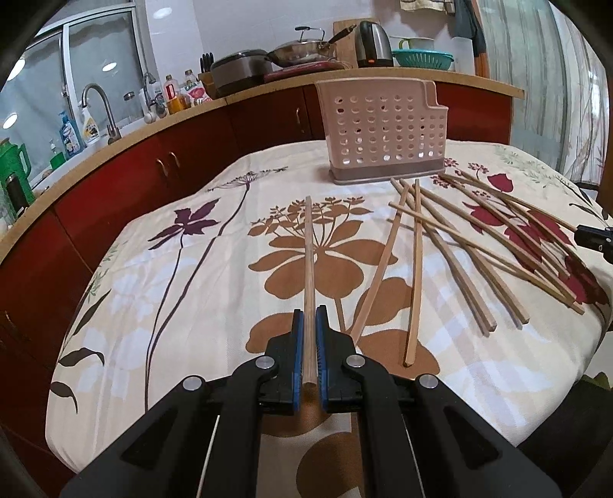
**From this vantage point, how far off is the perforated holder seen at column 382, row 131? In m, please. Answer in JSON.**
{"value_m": 0.263}

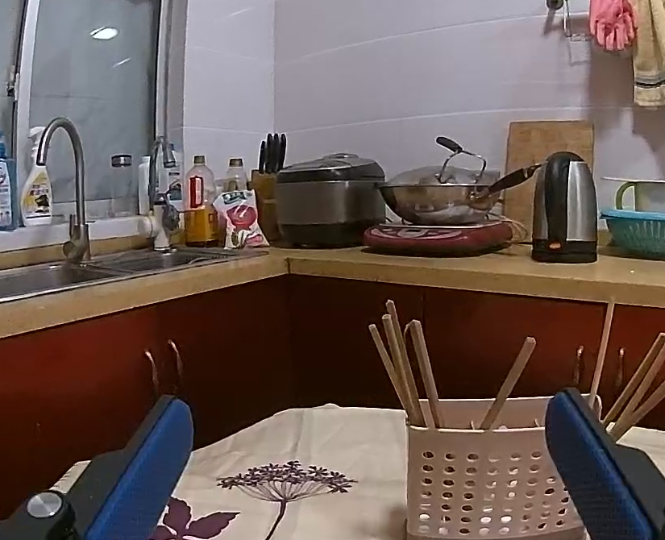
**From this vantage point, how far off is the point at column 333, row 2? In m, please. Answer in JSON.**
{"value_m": 1.678}

